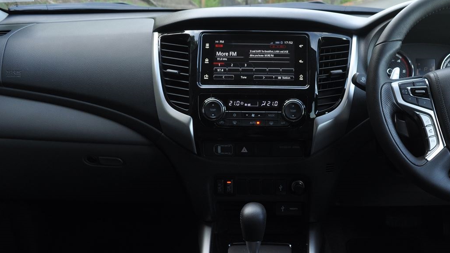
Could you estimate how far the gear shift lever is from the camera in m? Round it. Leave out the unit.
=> 1.4
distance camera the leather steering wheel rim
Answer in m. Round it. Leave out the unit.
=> 1.3
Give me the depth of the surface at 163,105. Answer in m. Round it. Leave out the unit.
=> 1.4
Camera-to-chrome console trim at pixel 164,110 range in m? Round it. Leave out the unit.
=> 1.4
